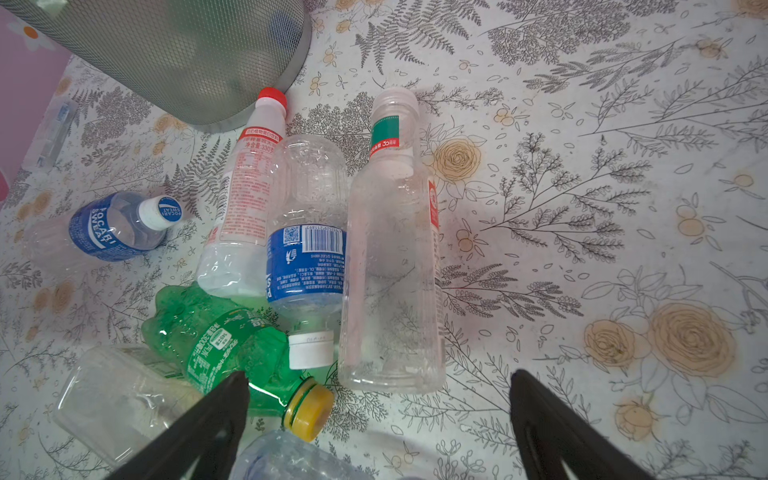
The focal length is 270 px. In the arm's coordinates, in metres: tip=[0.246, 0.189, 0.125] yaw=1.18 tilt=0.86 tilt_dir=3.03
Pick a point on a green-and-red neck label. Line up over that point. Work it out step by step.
Green-and-red neck label: pixel (385, 134)
Going straight down, the gripper lands at: (406, 371)
Gap right in the picture ≈ -0.012 m
Gap up in the picture ≈ 0.151 m
Picture right, in the arm's axes = (cos(yaw), sin(yaw)) = (cos(1.18), sin(1.18)) = (0.381, 0.925)
Picture up, in the arm's axes = (-sin(yaw), cos(yaw)) = (-0.925, 0.381)
Move = gap right × picture right + gap up × picture up = -0.012 × (0.381, 0.925) + 0.151 × (-0.925, 0.381) = (-0.144, 0.046) m
Goal = tip + move = (0.246, 0.189) + (-0.144, 0.046) = (0.102, 0.235) m
Length of the move = √((-0.144)² + 0.046²) = 0.151 m
Lined up already (within 0.02 m)? 0.151 ≥ 0.02, so no
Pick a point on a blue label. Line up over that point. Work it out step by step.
Blue label: pixel (305, 249)
Going straight down, the gripper lands at: (406, 371)
Gap right in the picture ≈ -0.066 m
Gap up in the picture ≈ 0.069 m
Picture right, in the arm's axes = (cos(yaw), sin(yaw)) = (cos(1.18), sin(1.18)) = (0.381, 0.925)
Picture up, in the arm's axes = (-sin(yaw), cos(yaw)) = (-0.925, 0.381)
Move = gap right × picture right + gap up × picture up = -0.066 × (0.381, 0.925) + 0.069 × (-0.925, 0.381) = (-0.089, -0.035) m
Goal = tip + move = (0.246, 0.189) + (-0.089, -0.035) = (0.157, 0.154) m
Length of the move = √((-0.089)² + (-0.035)²) = 0.096 m
Lined up already (within 0.02 m)? 0.096 ≥ 0.02, so no
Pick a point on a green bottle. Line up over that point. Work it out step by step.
Green bottle: pixel (206, 334)
Going straight down, the gripper lands at: (406, 371)
Gap right in the picture ≈ -0.143 m
Gap up in the picture ≈ 0.018 m
Picture right, in the arm's axes = (cos(yaw), sin(yaw)) = (cos(1.18), sin(1.18)) = (0.381, 0.925)
Picture up, in the arm's axes = (-sin(yaw), cos(yaw)) = (-0.925, 0.381)
Move = gap right × picture right + gap up × picture up = -0.143 × (0.381, 0.925) + 0.018 × (-0.925, 0.381) = (-0.071, -0.125) m
Goal = tip + move = (0.246, 0.189) + (-0.071, -0.125) = (0.175, 0.064) m
Length of the move = √((-0.071)² + (-0.125)²) = 0.144 m
Lined up already (within 0.02 m)? 0.144 ≥ 0.02, so no
